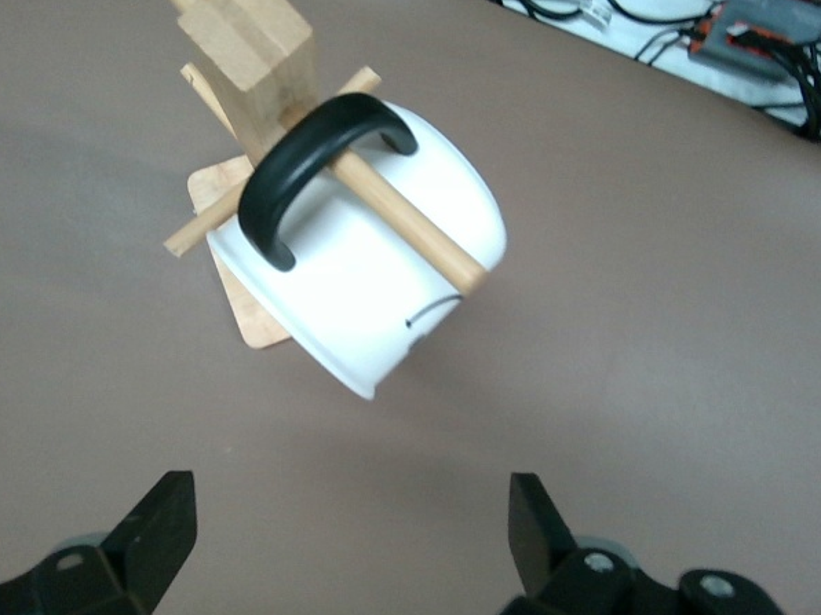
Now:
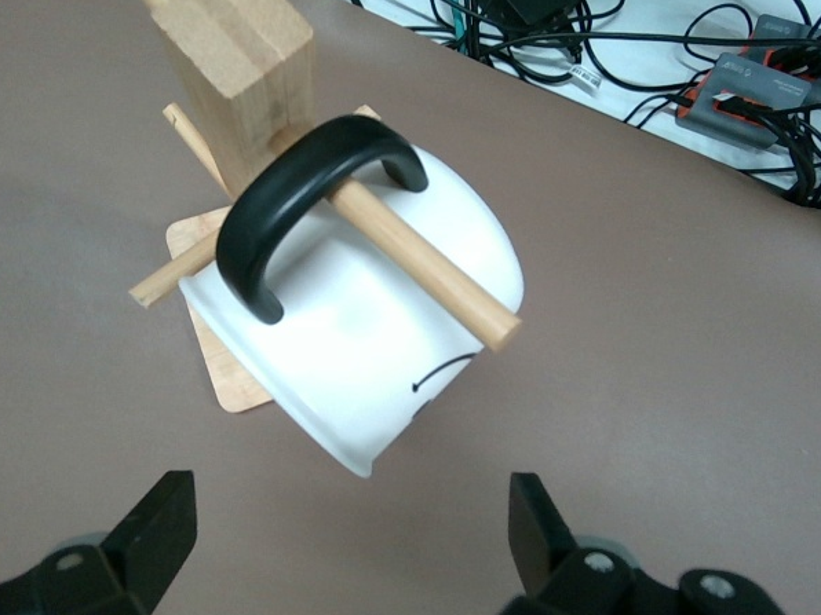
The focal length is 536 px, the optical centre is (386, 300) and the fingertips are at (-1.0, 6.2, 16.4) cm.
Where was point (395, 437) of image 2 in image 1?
[395, 365]
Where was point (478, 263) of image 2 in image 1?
[458, 219]
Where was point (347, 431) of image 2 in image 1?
[353, 360]
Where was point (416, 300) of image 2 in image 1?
[405, 251]
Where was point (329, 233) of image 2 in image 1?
[333, 192]
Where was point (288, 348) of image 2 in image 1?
[301, 291]
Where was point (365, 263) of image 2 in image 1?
[363, 219]
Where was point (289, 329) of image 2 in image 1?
[302, 275]
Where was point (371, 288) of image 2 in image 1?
[368, 239]
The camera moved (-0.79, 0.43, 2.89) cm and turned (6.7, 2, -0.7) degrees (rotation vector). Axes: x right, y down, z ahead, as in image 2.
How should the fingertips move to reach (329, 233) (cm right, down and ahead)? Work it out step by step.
In image 1: (333, 192)
Lens distortion: small
With the camera's turn undone = (333, 192) rotated by (-6.7, -2, 0.7) degrees = (316, 255)
Disparity in y = 255 - 233 = 22 px
Pixels from centre = 255 - 300 = -45 px
Depth = (focal length * move down - pixels from centre * move ahead) / disparity = (536 * 0.43 - (-45) * 2.89) / 22 = (230.48 - (-130.05)) / 22 = 360.53 / 22 = 16.4 cm
Right of the camera = (x - centre x) * depth / focal length = (329 - 386) * 16.4 / 536 = -1.7 cm
Down from the camera = (y - centre y) * depth / focal length = (233 - 300) * 16.4 / 536 = -2.0 cm
From the fingertips = (right, down, depth) - fingertips = (-1.7, -2.0, 16.4) - (-1.0, 6.2, 16.4) = (-0.7, -8.2, 0.0) cm
Between the fingers? no
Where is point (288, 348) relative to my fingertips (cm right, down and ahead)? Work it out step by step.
In image 1: (301, 291)
Lens distortion: small
With the camera's turn undone = (301, 291) rotated by (-6.7, -2, 0.7) degrees = (281, 353)
Disparity in x = 281 - 288 = -7 px, too small to triangulate
Estimated depth: about 15.2 cm
Right of the camera = (x - centre x) * depth / focal length = (288 - 386) * 15.2 / 536 = -2.8 cm
Down from the camera = (y - centre y) * depth / focal length = (348 - 300) * 15.2 / 536 = 1.4 cm
From the fingertips = (right, down, depth) - fingertips = (-2.8, 1.4, 15.2) - (-1.0, 6.2, 16.4) = (-1.8, -4.8, -1.2) cm
Between the fingers? no
